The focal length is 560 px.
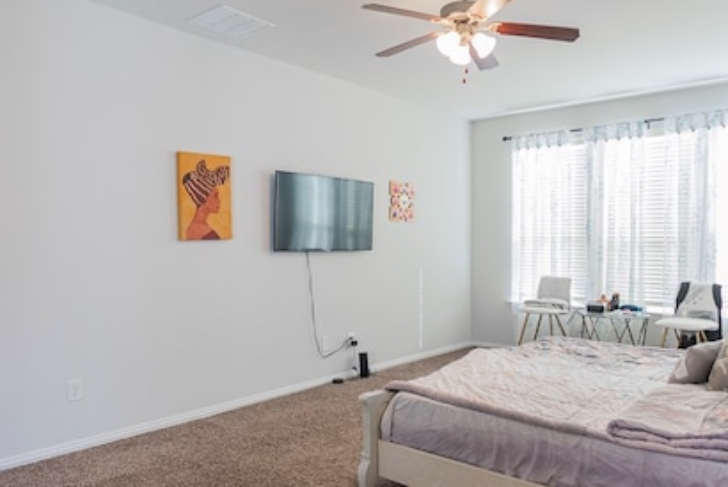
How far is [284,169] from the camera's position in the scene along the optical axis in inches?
189

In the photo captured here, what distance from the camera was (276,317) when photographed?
4745 mm

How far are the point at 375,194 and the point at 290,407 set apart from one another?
7.37 ft

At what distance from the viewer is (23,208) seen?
3.49 metres

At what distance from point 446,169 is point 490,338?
2.12 metres

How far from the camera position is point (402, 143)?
5.87 metres

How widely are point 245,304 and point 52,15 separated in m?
2.28

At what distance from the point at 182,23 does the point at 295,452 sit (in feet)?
9.70

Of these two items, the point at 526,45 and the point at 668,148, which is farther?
the point at 668,148

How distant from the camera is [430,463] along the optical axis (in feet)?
8.35

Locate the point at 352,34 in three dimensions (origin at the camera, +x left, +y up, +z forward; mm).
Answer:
(67, 1487, 4033)

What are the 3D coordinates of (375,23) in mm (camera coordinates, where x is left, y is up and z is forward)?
(-92, 1483, 3809)

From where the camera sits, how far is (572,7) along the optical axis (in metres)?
3.42

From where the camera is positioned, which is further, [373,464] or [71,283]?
[71,283]

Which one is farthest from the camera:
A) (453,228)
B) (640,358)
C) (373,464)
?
(453,228)

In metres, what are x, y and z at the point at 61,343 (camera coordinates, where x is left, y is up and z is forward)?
(1.83, -0.62, 3.61)

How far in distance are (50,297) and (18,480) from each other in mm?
1027

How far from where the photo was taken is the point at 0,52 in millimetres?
3420

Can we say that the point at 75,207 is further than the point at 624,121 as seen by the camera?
No

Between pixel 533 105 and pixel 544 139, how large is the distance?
396 mm

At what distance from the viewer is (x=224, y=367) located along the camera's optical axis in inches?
174

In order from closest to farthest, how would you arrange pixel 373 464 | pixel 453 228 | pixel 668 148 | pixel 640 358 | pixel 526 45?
pixel 373 464
pixel 640 358
pixel 526 45
pixel 668 148
pixel 453 228

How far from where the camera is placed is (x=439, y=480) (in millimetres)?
2509
